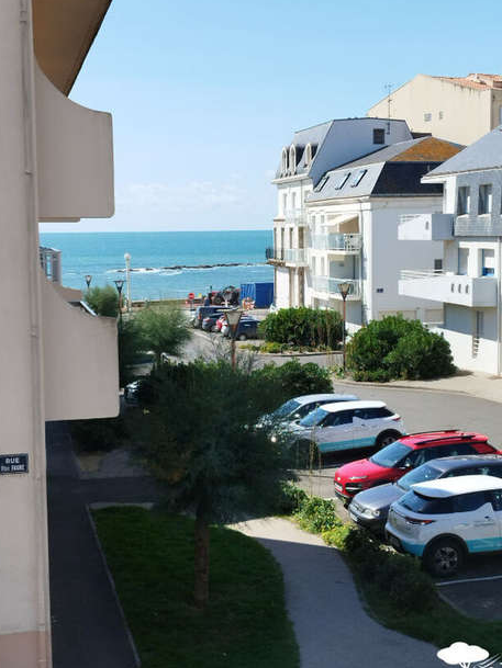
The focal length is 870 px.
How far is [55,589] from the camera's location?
13.8 meters

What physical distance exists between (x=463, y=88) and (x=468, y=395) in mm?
30679

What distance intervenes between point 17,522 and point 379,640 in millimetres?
5446

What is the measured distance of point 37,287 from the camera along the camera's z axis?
403 inches

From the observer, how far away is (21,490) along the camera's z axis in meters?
10.2

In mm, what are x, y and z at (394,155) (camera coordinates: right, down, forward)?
(7637, -9509, 46375)

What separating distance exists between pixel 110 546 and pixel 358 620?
16.9ft

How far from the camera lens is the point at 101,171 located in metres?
10.6

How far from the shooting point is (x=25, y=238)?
10.1 meters

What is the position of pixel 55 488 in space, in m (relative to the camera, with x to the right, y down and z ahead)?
(-4.75, 3.76, 21.09)

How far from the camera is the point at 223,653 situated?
11720 millimetres

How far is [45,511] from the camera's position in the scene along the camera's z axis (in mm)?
10266

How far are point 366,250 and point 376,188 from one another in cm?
326

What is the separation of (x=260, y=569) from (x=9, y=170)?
8.46 metres

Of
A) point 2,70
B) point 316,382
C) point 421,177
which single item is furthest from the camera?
point 421,177

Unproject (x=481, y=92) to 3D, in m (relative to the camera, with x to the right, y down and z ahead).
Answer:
(14.61, -15.31, 55.41)

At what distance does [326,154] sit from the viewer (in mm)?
54558

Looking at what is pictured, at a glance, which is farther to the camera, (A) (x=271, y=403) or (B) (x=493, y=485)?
(B) (x=493, y=485)

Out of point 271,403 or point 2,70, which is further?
point 271,403

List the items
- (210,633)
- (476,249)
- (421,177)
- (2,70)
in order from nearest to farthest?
(2,70)
(210,633)
(476,249)
(421,177)

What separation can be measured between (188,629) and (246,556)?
11.5 feet

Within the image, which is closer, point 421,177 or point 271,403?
point 271,403

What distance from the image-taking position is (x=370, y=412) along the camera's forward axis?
2424cm
